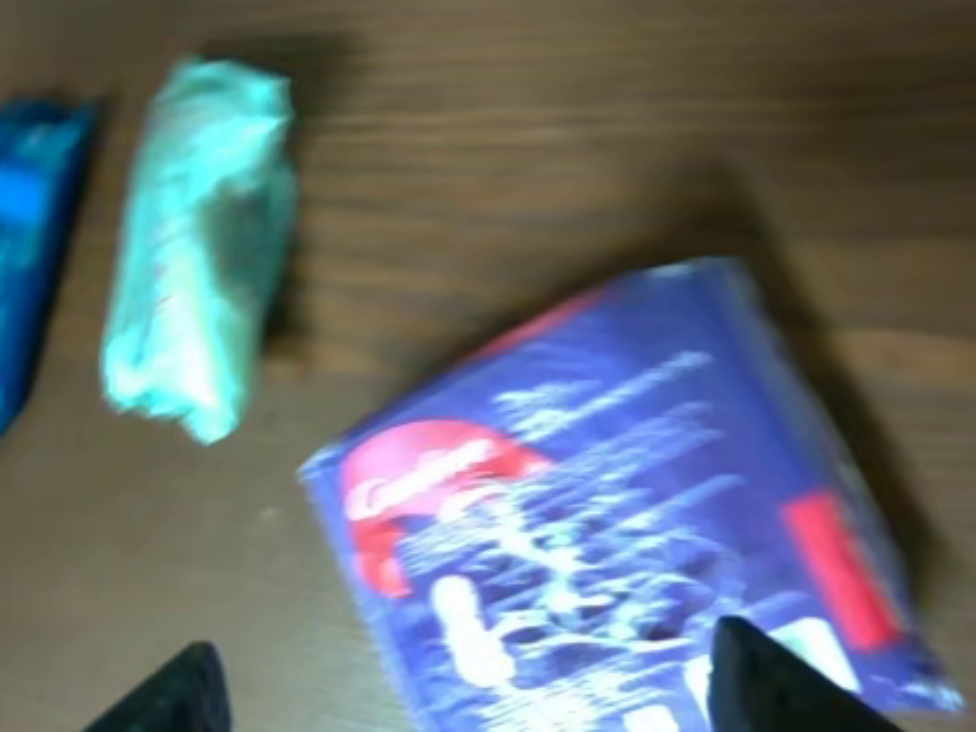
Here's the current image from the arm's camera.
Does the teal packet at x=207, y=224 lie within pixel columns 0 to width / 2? Yes
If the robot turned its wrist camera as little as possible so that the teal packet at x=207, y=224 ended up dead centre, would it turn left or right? Left
